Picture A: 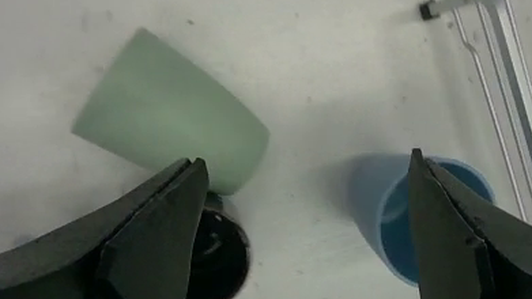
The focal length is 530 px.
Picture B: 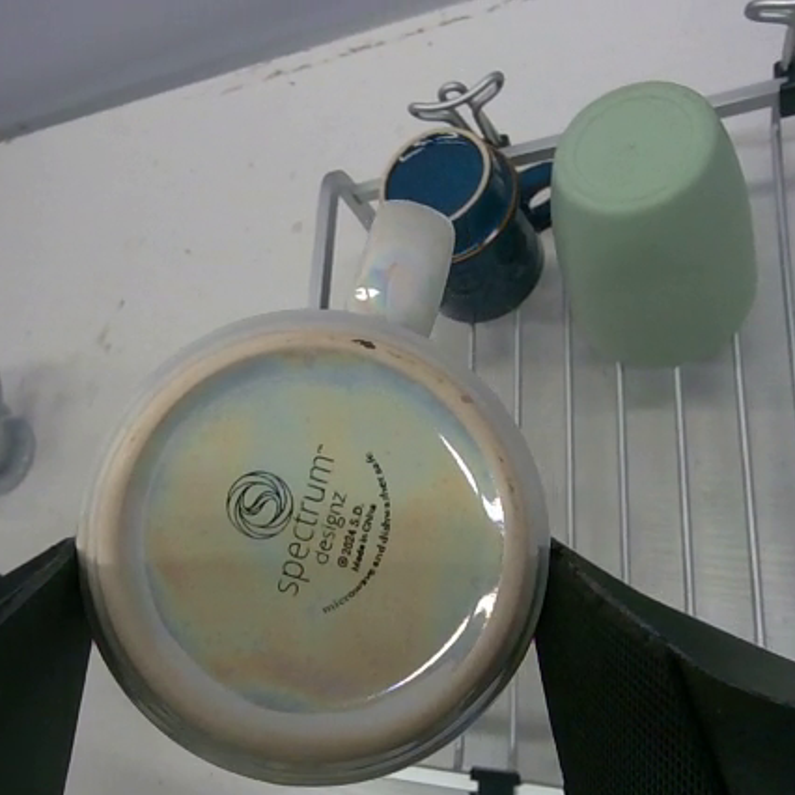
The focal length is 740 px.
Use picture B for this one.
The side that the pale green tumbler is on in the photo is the right.
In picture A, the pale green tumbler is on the left.
